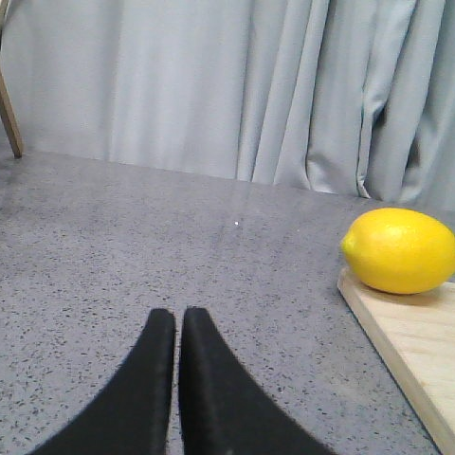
1. How far must the fingertips go to be at the lemon at (399, 250)?
26.7 cm
